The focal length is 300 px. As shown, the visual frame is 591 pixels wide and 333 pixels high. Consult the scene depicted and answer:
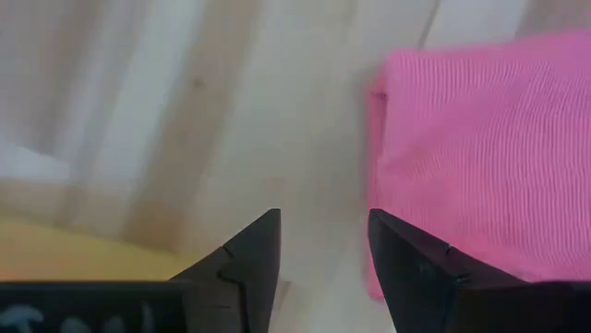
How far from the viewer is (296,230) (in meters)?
0.186

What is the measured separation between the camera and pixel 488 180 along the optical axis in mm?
167

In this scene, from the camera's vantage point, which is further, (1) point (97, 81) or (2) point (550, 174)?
(1) point (97, 81)

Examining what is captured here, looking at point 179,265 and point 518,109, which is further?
point 179,265

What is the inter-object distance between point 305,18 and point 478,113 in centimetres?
11.6

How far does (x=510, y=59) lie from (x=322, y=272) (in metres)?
0.161

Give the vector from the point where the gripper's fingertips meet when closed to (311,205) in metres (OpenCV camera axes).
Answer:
(-0.001, 0.004, 0.076)

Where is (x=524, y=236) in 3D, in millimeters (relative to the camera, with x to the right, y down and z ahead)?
(127, 38, 165)

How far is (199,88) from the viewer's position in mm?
192

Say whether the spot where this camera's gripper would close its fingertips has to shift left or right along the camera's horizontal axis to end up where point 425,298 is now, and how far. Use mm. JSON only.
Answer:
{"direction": "right", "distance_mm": 19}

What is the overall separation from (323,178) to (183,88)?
10.7 cm

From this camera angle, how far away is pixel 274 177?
18.7 cm

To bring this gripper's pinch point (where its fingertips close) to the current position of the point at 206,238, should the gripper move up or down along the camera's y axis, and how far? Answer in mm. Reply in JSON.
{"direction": "down", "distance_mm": 26}

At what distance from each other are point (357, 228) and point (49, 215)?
209 mm

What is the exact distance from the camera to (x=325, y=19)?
0.599 ft

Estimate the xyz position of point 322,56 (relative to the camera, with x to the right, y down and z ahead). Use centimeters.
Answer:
(1.6, -6.8, 18.3)

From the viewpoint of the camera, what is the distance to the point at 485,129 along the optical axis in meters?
0.167

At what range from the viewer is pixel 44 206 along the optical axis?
0.205m

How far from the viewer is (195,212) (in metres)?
0.193

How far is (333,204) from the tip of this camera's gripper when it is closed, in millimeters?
75

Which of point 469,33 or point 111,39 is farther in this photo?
point 111,39

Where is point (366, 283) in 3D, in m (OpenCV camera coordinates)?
(0.042, 0.070, 0.182)

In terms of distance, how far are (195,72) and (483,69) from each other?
0.170m

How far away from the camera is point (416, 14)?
17.7 cm

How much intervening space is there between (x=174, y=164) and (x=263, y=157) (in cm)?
6.0
